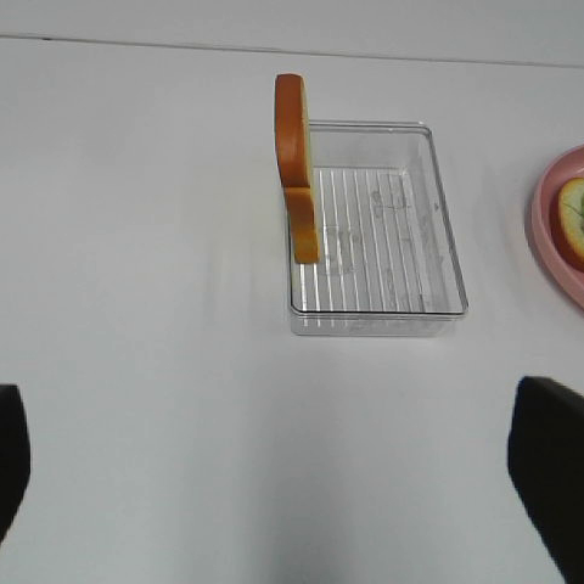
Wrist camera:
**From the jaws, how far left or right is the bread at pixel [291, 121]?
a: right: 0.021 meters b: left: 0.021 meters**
a

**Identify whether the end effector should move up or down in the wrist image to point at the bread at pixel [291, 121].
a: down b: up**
b

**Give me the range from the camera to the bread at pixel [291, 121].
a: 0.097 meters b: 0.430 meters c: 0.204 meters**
b

